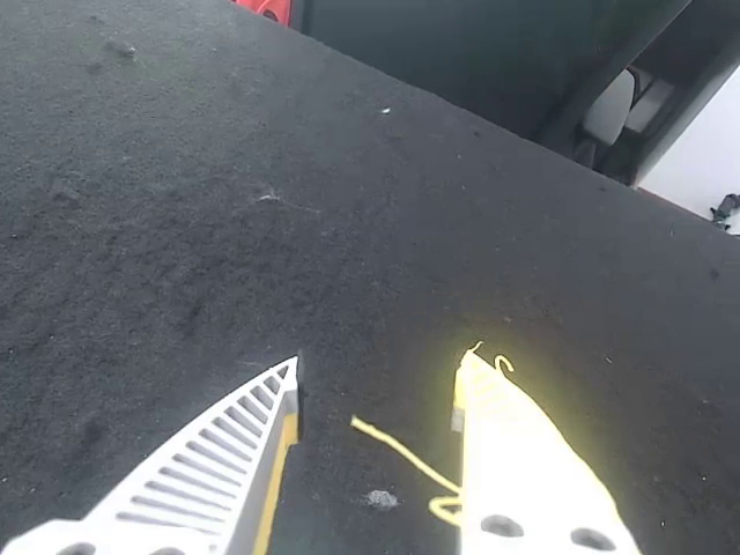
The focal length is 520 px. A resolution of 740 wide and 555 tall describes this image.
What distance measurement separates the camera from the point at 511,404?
0.109 m

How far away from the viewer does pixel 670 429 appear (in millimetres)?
298

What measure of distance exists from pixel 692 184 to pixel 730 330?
145.7 cm

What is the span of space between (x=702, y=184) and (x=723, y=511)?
62.62 inches

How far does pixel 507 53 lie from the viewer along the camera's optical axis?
2.214ft

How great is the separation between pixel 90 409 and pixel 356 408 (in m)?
0.119

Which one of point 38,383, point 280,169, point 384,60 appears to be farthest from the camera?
point 384,60

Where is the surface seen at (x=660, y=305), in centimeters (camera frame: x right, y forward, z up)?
(21.2, 36.7, -2.4)

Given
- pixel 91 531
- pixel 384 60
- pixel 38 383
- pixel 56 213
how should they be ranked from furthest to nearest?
pixel 384 60, pixel 56 213, pixel 38 383, pixel 91 531

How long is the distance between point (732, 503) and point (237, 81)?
0.428 metres

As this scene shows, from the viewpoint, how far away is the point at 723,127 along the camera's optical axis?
145.3cm

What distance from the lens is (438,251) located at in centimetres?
34.8

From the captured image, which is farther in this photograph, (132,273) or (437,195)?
(437,195)

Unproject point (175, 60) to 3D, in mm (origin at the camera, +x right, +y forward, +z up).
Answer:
(-144, 419, 167)

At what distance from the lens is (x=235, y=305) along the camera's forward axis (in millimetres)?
281

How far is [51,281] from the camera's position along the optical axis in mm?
264

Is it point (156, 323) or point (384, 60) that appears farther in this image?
point (384, 60)

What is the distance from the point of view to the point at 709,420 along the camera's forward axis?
0.310 meters

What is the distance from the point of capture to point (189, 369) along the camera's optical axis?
0.823 feet

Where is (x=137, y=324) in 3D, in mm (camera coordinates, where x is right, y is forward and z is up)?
(-108, 260, -26)

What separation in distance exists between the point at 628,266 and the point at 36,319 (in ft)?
1.239

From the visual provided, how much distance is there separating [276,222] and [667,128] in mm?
1100

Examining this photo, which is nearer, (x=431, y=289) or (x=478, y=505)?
(x=478, y=505)
